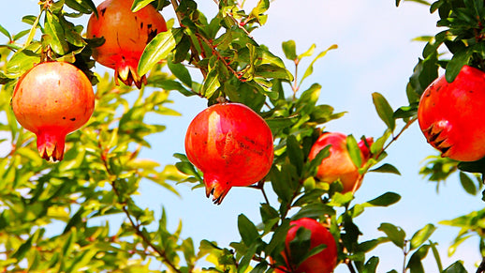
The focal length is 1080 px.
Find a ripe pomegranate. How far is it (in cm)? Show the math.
Pixel: (229, 147)
Edges: (223, 103), (234, 185)
Span in pixels = sqrt((234 - 223)^2 + (185 - 103)^2) = 83 px
Physical span ≈ 8.9 cm
Distance = focal length * physical span / span in pixels = 1080 * 8.9 / 83 = 115.8 cm
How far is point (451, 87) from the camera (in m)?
1.313
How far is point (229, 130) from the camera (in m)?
1.148
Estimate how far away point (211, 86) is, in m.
1.136
